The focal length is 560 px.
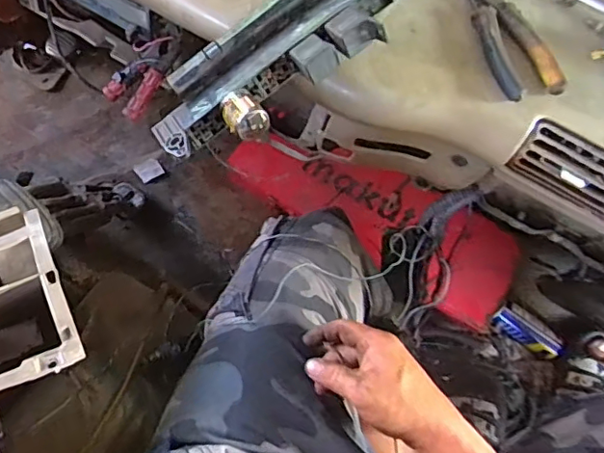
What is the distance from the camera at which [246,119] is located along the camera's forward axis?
0.473m

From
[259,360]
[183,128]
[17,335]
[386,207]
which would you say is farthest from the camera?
[386,207]

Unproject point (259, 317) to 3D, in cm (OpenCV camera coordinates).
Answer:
(-4.8, 9.5, 59.5)

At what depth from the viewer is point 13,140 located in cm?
102.9

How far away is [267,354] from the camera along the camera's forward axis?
0.577 meters

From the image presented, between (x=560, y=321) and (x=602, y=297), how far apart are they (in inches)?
7.06

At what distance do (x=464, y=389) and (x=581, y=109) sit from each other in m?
0.586

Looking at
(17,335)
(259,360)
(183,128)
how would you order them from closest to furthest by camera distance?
(183,128) < (259,360) < (17,335)

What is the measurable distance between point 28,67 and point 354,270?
2.742 ft

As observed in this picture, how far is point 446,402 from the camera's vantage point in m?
0.527

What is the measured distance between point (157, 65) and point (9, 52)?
1.999ft

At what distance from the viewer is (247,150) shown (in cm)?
101.5

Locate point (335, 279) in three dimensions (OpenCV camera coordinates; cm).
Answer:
(3.3, 5.8, 64.4)

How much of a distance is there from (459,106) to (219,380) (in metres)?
0.348

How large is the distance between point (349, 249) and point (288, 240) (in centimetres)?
7.5

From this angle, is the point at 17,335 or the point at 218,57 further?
the point at 17,335

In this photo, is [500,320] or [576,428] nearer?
[576,428]

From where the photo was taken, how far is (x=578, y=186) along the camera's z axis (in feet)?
1.820

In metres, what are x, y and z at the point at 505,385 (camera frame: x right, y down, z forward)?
(0.336, 0.267, 1.040)

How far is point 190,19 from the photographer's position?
0.536 metres

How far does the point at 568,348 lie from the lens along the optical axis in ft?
3.490

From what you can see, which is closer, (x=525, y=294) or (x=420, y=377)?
(x=420, y=377)

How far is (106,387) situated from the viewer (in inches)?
23.95
